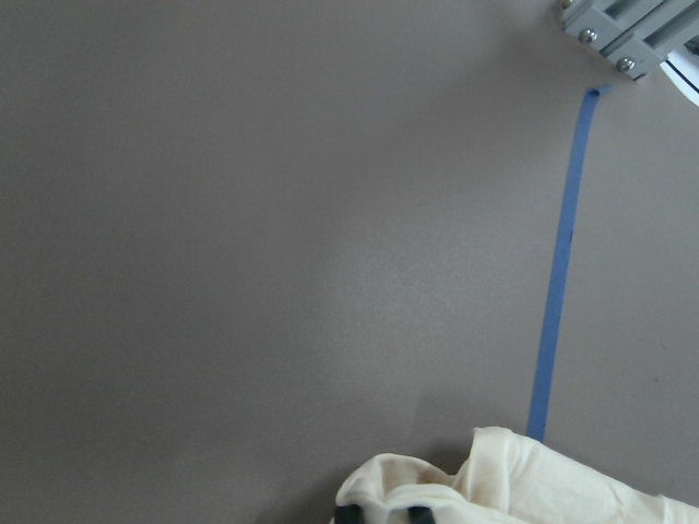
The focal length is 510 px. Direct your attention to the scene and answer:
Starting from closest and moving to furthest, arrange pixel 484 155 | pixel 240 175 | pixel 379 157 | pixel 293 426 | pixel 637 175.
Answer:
pixel 293 426 < pixel 240 175 < pixel 379 157 < pixel 484 155 < pixel 637 175

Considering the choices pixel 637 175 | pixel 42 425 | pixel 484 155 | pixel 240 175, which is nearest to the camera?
pixel 42 425

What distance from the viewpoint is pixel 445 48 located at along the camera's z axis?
0.275m

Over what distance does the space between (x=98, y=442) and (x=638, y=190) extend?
31.1cm

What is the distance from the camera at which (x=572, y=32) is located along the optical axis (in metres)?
0.317

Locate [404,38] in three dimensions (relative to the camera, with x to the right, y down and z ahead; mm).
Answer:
(29, -118, 265)

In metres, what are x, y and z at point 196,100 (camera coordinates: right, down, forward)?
(-0.063, -0.068, 0.209)

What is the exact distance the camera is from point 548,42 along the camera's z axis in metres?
0.313

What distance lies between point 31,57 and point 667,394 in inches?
13.08

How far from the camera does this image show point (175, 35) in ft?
0.700

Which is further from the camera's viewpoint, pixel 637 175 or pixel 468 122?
pixel 637 175

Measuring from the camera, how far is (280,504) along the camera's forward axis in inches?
7.00

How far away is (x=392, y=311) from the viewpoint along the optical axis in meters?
0.217

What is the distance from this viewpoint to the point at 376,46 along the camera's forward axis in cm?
25.6

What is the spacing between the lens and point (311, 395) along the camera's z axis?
193mm

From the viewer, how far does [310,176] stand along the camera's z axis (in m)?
0.220

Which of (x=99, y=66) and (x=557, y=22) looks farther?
(x=557, y=22)

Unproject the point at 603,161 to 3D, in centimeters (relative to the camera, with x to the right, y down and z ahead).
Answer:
(15.1, -6.2, 30.2)

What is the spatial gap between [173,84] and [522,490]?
21.3 centimetres

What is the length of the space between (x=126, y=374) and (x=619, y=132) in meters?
0.308

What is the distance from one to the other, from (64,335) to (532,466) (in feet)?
0.585

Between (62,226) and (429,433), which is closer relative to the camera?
(62,226)

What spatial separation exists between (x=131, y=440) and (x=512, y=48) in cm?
28.2
